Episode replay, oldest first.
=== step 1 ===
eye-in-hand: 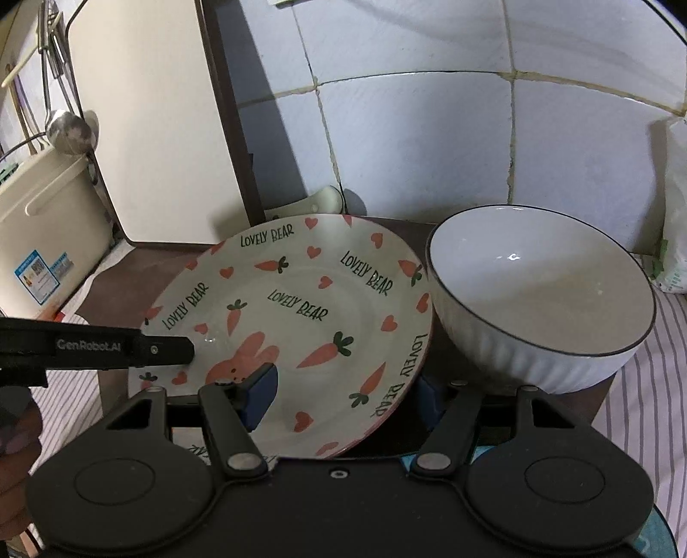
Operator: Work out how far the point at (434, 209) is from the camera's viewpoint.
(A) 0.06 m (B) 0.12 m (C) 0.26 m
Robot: C
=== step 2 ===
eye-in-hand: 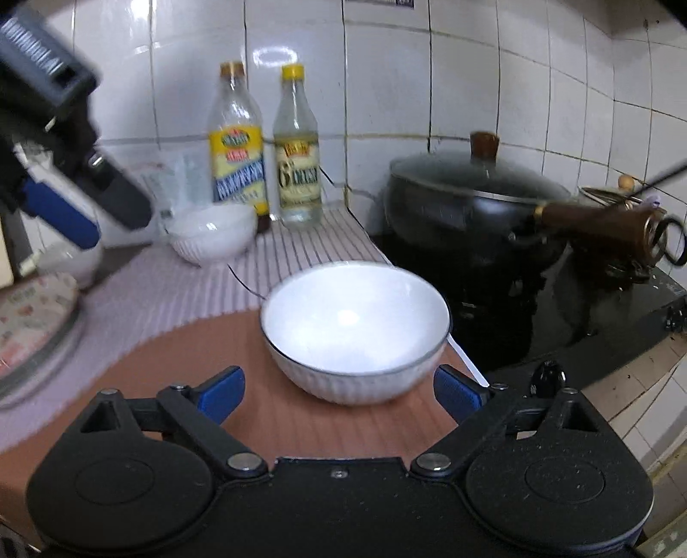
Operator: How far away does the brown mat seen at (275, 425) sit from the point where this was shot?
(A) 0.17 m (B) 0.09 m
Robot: A
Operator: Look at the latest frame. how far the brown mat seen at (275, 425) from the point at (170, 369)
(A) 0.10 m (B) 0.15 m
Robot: A
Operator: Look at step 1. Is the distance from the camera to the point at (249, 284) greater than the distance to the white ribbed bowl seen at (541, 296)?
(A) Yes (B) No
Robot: A
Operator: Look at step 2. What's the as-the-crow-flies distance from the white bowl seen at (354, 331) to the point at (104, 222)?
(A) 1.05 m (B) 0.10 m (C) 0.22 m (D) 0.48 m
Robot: D
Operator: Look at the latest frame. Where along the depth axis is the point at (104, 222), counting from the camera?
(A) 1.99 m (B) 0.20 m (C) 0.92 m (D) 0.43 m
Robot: D
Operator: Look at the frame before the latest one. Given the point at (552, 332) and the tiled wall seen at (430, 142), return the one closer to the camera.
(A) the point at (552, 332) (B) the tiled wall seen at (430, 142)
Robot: A
